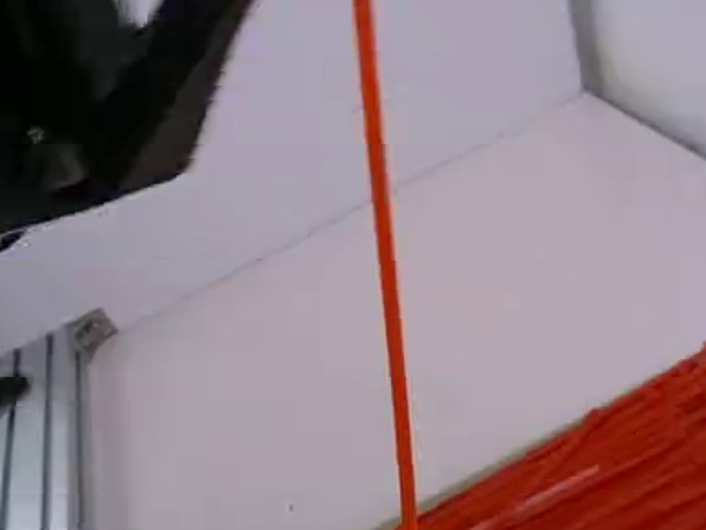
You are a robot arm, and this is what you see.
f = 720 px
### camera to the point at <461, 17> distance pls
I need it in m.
Looks like 0.780 m.

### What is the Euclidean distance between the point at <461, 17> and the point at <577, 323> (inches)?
That's roughly 14.7 in.

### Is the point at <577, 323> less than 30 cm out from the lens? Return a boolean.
false

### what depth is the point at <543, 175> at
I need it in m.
0.772 m or so.

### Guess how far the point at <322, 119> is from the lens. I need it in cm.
I'd say 78.6 cm.

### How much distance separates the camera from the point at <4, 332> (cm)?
The depth is 79.0 cm.

